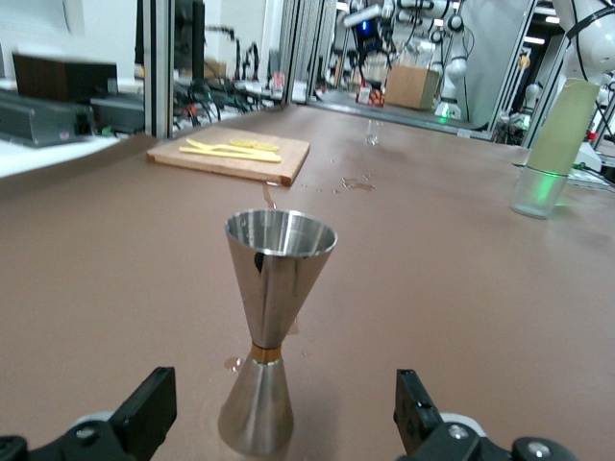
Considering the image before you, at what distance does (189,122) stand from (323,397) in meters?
0.905

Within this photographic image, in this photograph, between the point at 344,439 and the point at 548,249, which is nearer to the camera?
the point at 344,439

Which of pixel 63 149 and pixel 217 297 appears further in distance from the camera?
pixel 63 149

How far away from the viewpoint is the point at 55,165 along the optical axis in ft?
1.684

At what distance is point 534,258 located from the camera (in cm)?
49.1

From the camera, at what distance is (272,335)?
0.580 feet

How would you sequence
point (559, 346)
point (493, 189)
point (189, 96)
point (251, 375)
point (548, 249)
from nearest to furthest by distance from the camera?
point (251, 375)
point (559, 346)
point (548, 249)
point (493, 189)
point (189, 96)

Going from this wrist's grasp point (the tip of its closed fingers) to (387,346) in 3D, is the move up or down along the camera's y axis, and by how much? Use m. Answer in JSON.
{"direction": "down", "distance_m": 0.021}

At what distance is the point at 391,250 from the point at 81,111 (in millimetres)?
583

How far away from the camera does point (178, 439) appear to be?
0.186m

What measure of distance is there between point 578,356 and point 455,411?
150mm

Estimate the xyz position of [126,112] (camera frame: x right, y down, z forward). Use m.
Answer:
(-0.371, -0.245, 0.742)

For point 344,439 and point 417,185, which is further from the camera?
point 417,185

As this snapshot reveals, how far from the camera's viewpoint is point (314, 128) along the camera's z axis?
1.233m

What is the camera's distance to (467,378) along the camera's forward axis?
26.1cm

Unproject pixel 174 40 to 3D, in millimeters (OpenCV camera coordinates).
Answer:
(-250, -356, 676)

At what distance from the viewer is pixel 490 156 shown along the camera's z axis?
4.404ft

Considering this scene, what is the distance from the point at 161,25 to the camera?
64.0 centimetres

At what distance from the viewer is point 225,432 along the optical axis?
0.630 feet

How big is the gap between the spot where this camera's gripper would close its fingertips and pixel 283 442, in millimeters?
55

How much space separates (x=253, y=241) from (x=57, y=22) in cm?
328.5

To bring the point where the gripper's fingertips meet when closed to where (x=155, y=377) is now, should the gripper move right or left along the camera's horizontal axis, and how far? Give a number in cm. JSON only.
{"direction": "left", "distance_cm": 4.8}

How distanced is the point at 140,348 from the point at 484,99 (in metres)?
2.866

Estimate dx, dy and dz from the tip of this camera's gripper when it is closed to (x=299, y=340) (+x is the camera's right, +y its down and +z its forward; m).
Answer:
(0.002, 0.014, 0.104)

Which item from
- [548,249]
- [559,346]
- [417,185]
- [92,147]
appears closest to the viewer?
[559,346]

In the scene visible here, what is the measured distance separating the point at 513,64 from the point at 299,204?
2.276 metres

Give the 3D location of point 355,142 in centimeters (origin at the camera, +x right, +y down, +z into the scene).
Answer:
(13.0, -27.2, 109.6)
